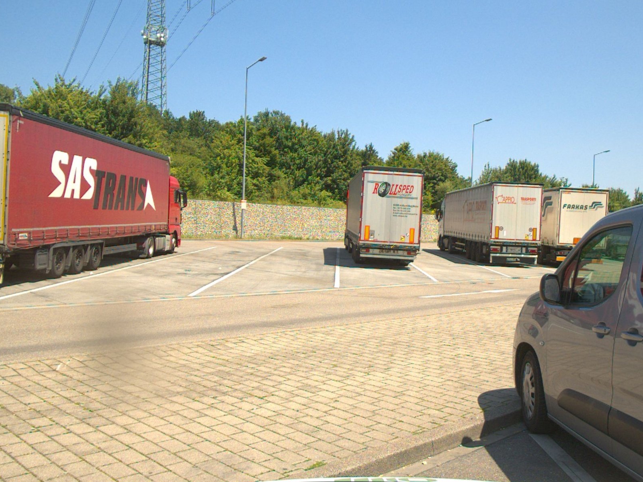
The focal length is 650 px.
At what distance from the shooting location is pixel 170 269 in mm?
22199

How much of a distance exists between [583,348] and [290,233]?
48.1m

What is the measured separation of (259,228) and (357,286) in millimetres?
31458

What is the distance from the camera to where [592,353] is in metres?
4.12

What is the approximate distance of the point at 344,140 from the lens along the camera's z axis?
61.7 metres

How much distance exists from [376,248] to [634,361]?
24242mm

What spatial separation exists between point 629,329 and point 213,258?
2480 centimetres

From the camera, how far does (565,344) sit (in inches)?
180

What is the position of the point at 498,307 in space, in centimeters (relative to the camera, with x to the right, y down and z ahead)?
(346, 123, 1257)

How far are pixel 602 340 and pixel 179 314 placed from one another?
9.17 m

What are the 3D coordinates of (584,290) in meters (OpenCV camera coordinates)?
(1.89, 0.34, 4.57)

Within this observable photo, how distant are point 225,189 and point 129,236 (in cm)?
2750

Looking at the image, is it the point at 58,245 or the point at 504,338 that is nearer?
the point at 504,338

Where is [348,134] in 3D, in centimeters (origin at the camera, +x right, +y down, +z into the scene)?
(258, -975, 6220)

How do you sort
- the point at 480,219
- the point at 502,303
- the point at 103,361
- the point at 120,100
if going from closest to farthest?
the point at 103,361
the point at 502,303
the point at 480,219
the point at 120,100

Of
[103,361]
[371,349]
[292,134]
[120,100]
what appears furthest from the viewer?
[292,134]

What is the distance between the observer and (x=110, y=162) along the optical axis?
69.6 feet

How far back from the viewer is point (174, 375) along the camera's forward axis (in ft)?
20.9

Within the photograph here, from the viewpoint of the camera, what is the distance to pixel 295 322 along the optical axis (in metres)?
10.9

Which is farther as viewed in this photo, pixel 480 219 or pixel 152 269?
pixel 480 219

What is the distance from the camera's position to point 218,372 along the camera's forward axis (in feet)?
21.4

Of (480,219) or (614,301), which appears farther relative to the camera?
(480,219)

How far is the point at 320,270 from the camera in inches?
957
